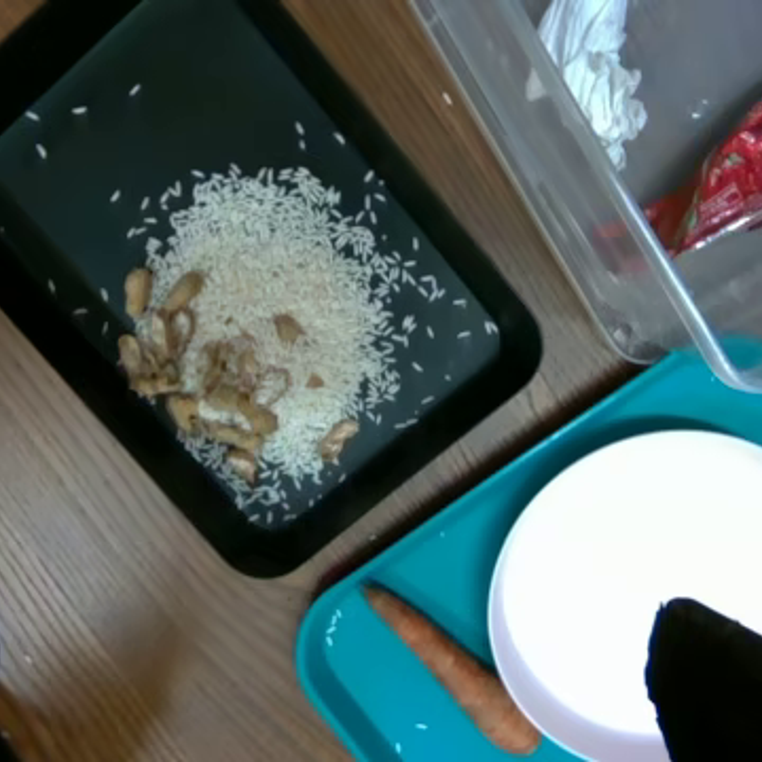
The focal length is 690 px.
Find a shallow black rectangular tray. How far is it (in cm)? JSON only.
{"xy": [17, 210], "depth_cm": 34.9}
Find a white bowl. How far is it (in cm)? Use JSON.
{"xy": [682, 515], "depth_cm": 35.5}
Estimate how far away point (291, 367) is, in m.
0.352
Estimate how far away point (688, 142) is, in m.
0.334
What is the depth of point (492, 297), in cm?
34.8
